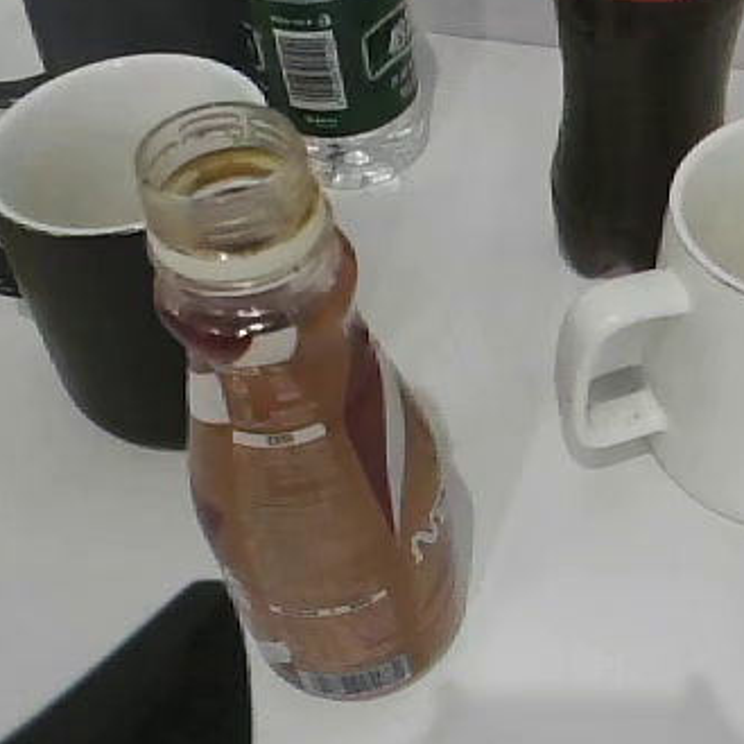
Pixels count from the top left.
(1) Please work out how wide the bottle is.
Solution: My estimate is 4 cm.
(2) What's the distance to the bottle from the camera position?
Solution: I'd estimate 21 cm.
